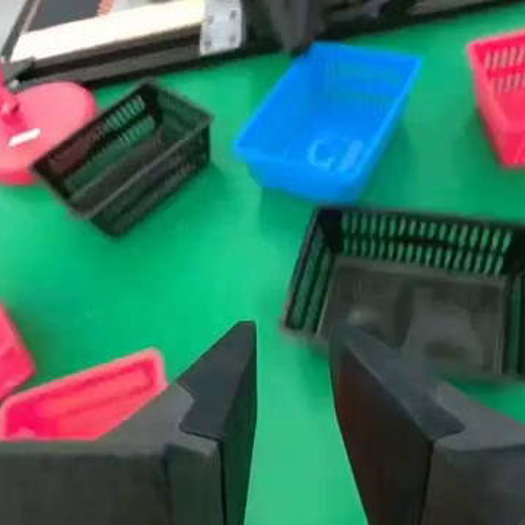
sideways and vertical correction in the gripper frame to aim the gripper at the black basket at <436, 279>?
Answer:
13.0 centimetres to the right; 7.5 centimetres down
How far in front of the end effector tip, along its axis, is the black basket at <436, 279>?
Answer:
23.5 centimetres
